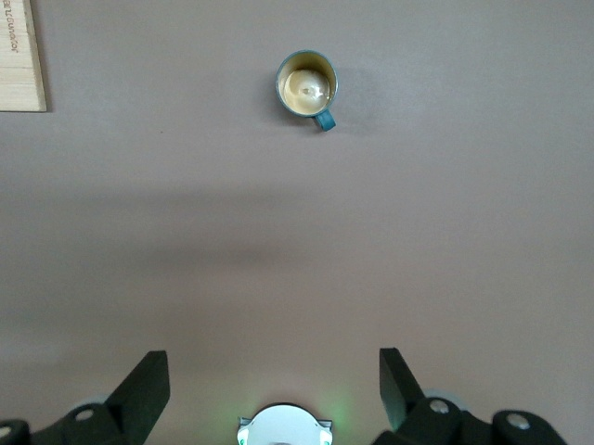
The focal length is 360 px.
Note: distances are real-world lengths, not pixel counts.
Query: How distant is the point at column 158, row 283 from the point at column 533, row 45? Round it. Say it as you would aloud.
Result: seventy-two centimetres
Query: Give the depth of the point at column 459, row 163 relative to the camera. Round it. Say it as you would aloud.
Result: fifty-eight centimetres
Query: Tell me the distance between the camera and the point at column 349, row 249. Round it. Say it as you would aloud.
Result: sixty-two centimetres
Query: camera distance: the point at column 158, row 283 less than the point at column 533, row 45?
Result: no
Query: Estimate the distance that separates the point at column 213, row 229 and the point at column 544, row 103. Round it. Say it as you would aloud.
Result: fifty-seven centimetres
